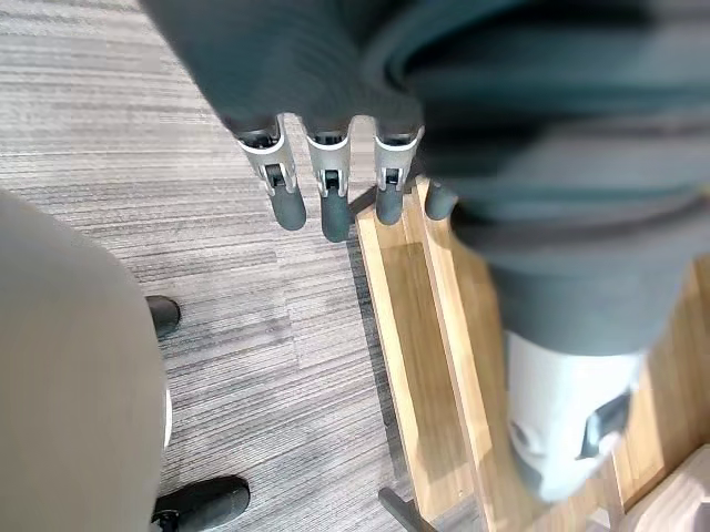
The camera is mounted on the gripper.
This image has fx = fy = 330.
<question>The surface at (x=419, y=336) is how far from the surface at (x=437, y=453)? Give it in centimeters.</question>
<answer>approx. 20.4 cm</answer>
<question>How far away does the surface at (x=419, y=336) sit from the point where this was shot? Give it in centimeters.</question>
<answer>approx. 57.7 cm</answer>
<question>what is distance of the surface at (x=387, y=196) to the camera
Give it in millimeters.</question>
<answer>approx. 158 mm</answer>
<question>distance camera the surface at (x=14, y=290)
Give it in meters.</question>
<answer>approx. 0.104 m</answer>
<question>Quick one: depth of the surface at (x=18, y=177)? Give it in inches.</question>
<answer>approx. 17.1 in</answer>
